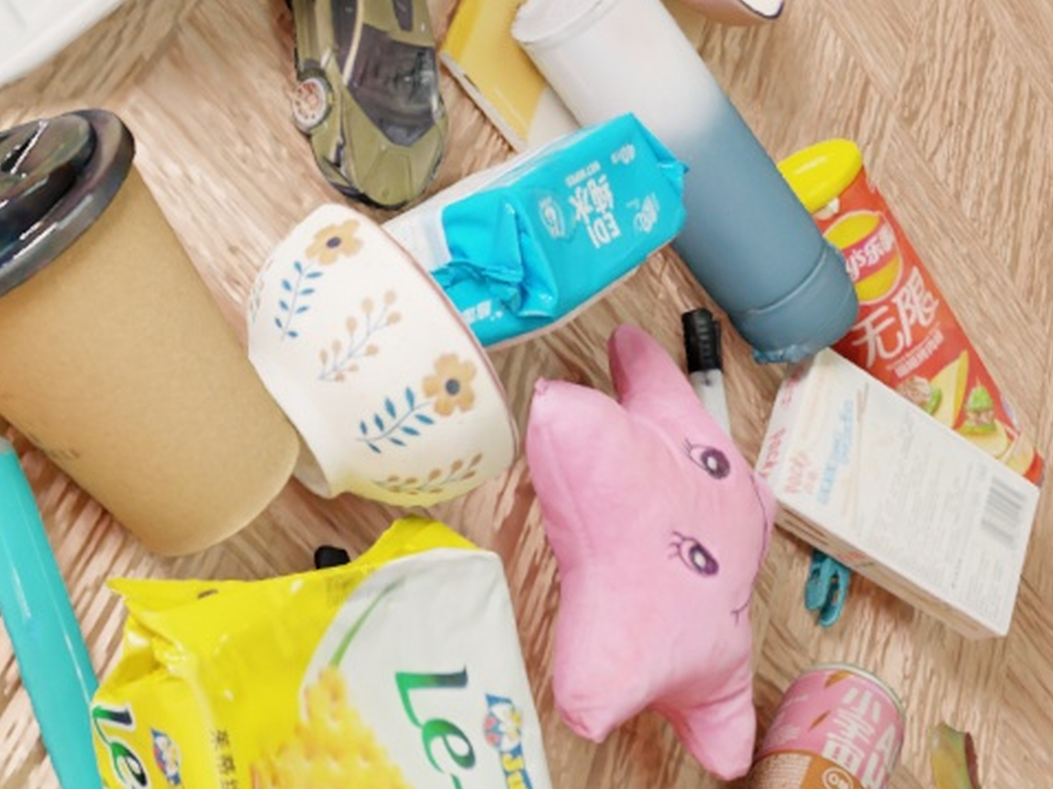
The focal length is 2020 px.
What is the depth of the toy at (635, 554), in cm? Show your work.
Edges: (643, 329), (692, 756)
Real span across the line of sight ≈ 17.5 cm
Span in pixels = √((692 − 643)² + (756 − 329)²) = 430 px
Distance from the camera = focal length × real span / span in pixels = 2020 × 17.5 / 430 = 82.2 cm
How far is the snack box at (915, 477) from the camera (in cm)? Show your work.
Edges: (770, 414), (1022, 576)
Real span across the line of sight ≈ 14.8 cm
Span in pixels = √((1022 − 770)² + (576 − 414)²) = 300 px
Distance from the camera = focal length × real span / span in pixels = 2020 × 14.8 / 300 = 99.7 cm
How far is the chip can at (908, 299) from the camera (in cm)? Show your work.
Edges: (826, 140), (1030, 482)
Real span across the line of sight ≈ 20.9 cm
Span in pixels = √((1030 − 826)² + (482 − 140)²) = 398 px
Distance from the camera = focal length × real span / span in pixels = 2020 × 20.9 / 398 = 106.1 cm
